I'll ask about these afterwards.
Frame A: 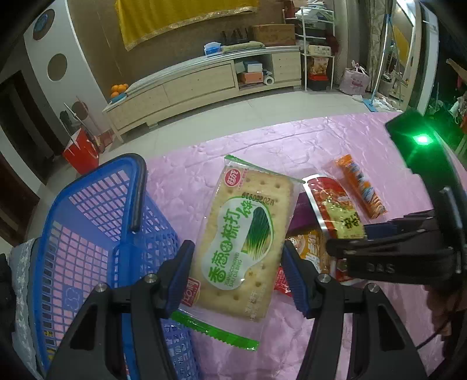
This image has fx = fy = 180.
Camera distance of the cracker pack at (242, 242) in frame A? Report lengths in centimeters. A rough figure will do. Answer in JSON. {"answer_cm": 11}
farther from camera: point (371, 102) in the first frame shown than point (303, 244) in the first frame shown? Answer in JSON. {"answer": true}
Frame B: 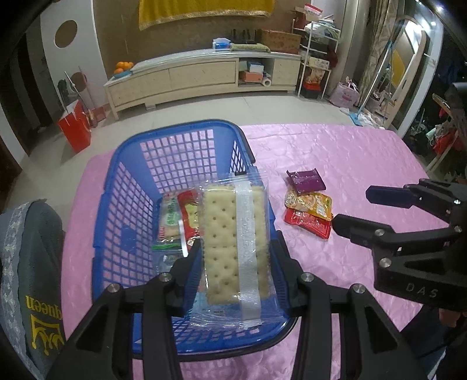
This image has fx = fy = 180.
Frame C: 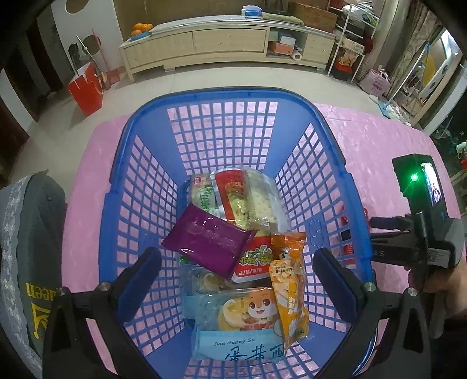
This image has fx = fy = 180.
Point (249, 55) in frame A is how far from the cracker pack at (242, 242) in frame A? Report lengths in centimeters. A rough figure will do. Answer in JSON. {"answer_cm": 143}
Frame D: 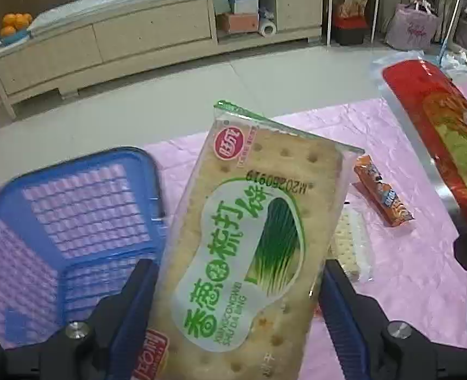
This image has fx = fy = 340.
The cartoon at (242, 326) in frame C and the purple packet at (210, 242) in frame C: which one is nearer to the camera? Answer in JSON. {"answer": "cartoon"}
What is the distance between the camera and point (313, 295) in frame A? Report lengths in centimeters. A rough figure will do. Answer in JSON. {"answer_cm": 7}
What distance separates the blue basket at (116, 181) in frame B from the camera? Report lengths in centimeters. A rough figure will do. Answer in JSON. {"answer_cm": 19}
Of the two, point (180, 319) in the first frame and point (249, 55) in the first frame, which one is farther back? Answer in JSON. {"answer": "point (249, 55) in the first frame"}
